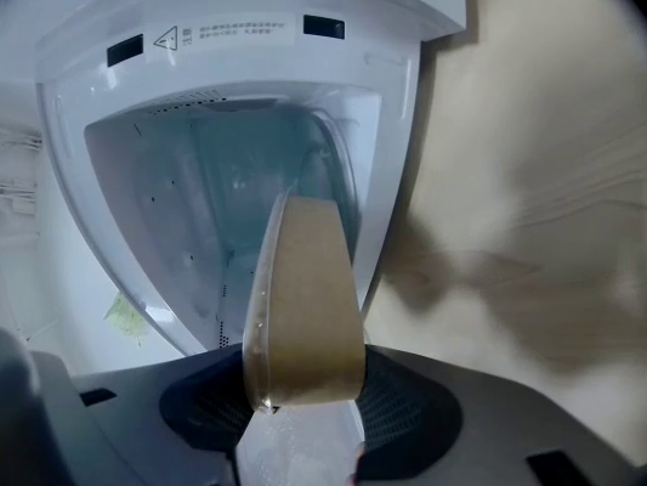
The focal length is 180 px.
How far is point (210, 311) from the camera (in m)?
0.270
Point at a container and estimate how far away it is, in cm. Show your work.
Location: (299, 294)
Opposite edges: (248, 304), (356, 298)
Size in pixels = √((356 − 248)² + (304 − 298)²) = 108 px
True size ≈ 5.5 cm
Distance = focal length × true size / size in pixels = 180 × 5.5 / 108 = 9.2 cm
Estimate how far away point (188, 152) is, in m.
0.245
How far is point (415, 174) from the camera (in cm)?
13.2
